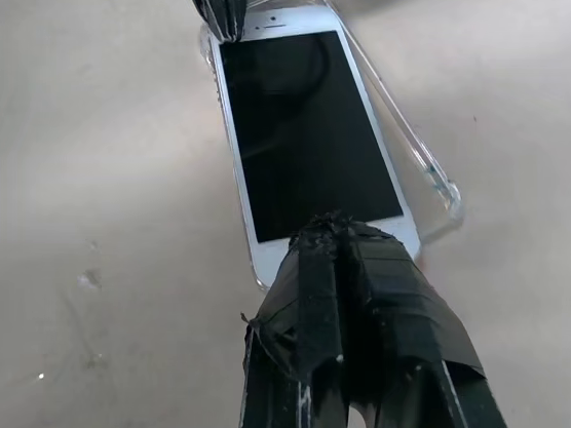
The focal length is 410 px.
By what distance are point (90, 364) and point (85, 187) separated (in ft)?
0.216

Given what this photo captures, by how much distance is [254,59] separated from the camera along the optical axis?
0.552 feet

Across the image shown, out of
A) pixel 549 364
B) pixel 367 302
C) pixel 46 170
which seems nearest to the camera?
pixel 367 302

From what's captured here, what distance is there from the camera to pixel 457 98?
0.532 ft

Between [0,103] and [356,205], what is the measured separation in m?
0.152

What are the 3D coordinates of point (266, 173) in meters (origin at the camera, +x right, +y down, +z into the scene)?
(-0.007, -0.015, 0.154)

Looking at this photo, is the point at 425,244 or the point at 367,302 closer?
the point at 367,302

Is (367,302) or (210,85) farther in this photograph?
(210,85)

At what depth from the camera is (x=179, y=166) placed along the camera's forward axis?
0.523ft

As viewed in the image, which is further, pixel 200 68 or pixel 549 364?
pixel 200 68

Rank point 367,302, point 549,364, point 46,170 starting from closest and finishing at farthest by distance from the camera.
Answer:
1. point 367,302
2. point 549,364
3. point 46,170

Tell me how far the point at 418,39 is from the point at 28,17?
0.173 m

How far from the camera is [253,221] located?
5.91 inches

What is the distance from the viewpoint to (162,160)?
0.161 m

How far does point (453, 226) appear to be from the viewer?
0.146 metres

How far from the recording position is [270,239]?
0.147m

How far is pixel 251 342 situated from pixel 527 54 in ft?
0.567

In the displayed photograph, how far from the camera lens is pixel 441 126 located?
15.9cm

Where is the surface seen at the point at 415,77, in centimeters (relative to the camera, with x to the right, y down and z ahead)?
(5.4, -5.7, 16.6)

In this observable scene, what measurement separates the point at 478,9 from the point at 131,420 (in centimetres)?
21.1

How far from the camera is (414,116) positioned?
6.31 inches

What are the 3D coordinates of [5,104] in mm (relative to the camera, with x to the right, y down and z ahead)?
(-116, -46, 168)

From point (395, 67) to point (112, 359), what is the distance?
15.6 centimetres
